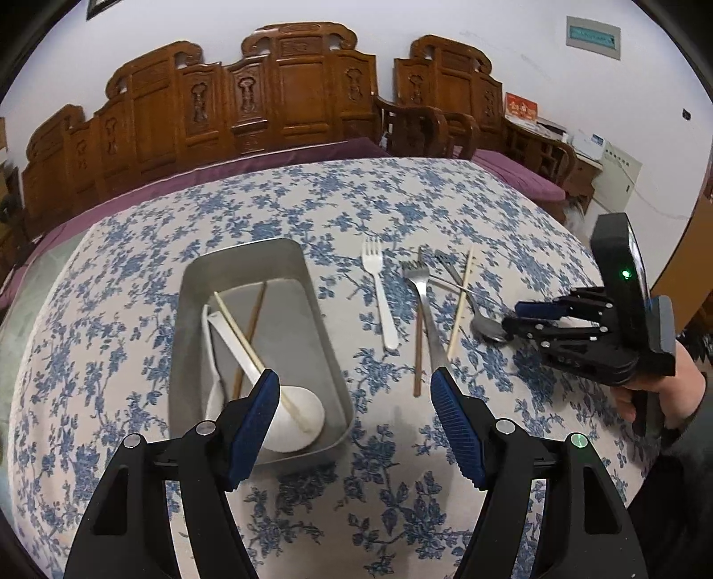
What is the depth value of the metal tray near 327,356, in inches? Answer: The distance from the camera to the metal tray near 327,356 is 9.3 in.
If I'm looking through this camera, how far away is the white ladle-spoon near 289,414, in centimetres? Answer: From the lens, the white ladle-spoon near 289,414 is about 18.1 cm away.
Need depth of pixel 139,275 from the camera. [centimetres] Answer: From where the picture was taken, pixel 139,275 is about 30.6 cm away.
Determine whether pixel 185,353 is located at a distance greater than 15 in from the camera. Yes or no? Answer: No
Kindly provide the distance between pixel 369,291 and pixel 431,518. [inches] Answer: Pixel 431,518 lies at a distance from pixel 369,291 of about 8.9 in.
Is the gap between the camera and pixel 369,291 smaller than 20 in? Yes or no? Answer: Yes
